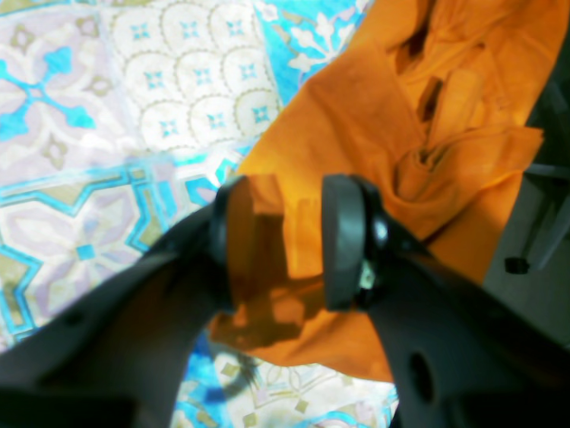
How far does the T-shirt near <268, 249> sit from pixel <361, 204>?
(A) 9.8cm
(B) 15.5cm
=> A
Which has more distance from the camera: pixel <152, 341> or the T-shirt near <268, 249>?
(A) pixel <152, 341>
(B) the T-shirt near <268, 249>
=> B
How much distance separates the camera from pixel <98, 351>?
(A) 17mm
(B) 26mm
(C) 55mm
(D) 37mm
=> C
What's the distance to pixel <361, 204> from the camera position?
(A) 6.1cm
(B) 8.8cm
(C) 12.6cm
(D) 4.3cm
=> B
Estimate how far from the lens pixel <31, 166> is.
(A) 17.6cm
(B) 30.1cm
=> A
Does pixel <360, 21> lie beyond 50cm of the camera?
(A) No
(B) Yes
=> A
